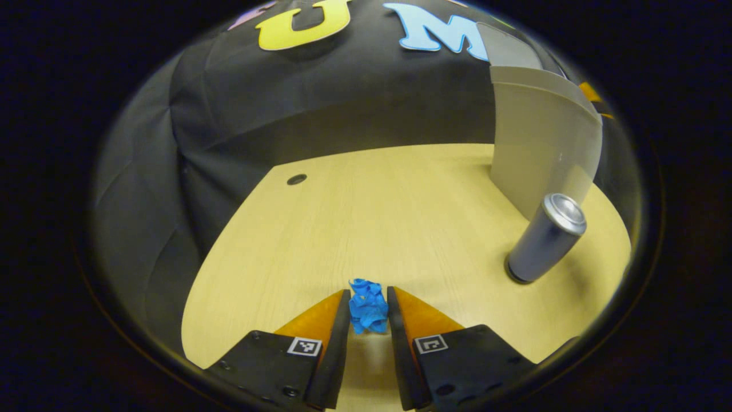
Comparing the spot at pixel (x=443, y=285) and the spot at pixel (x=463, y=199), the more distant object is the spot at pixel (x=463, y=199).
The real-world distance between the spot at pixel (x=385, y=286) and the spot at pixel (x=425, y=106) is approximately 520 millimetres.
The distance from the camera to the spot at pixel (x=412, y=291) comes out to 179 millimetres.
The spot at pixel (x=455, y=183) has a depth from the camera of 334 millimetres.
